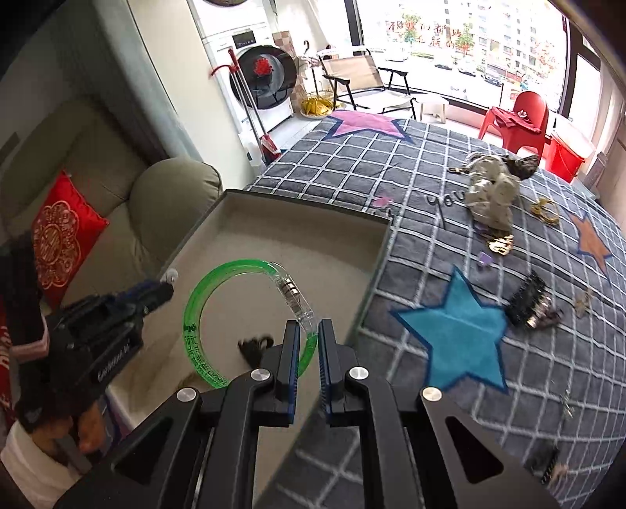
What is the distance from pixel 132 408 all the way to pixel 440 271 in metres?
0.355

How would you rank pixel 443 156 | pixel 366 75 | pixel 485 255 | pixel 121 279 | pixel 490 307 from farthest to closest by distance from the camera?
1. pixel 366 75
2. pixel 121 279
3. pixel 443 156
4. pixel 485 255
5. pixel 490 307

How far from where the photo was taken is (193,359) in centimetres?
12.1

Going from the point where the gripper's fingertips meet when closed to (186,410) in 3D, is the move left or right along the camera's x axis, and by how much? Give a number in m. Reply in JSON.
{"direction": "left", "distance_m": 0.036}

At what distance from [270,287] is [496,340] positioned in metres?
0.226

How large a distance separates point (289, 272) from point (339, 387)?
176 mm

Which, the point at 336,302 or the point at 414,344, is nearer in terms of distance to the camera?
the point at 414,344

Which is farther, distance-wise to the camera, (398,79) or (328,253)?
(398,79)

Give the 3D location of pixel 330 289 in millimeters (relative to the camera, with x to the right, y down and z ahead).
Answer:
(22, 20, 222)

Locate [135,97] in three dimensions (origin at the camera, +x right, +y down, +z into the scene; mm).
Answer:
(-571, -569, 495)

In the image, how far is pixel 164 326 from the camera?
230 mm

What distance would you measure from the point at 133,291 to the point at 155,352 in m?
0.085

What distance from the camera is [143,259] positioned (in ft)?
1.471

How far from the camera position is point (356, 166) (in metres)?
0.322

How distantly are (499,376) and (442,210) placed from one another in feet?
0.645

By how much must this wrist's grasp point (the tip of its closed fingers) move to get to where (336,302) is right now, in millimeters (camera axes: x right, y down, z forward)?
(26, -5, 84)

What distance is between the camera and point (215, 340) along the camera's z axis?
21.4 centimetres

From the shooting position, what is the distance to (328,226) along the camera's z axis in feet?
0.804

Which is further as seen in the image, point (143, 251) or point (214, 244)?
point (143, 251)

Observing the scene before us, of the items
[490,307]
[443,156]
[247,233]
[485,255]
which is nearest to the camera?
[490,307]

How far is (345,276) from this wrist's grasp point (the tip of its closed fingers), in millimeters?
107

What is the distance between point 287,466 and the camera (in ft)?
0.473

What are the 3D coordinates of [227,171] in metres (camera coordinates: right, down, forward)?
(-0.392, -0.475, 1.079)

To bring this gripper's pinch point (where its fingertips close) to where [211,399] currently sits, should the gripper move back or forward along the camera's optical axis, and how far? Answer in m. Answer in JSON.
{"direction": "back", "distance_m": 0.063}

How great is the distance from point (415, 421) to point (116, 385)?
290 mm

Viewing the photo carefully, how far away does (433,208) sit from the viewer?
256 millimetres

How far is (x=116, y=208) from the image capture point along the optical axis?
687 millimetres
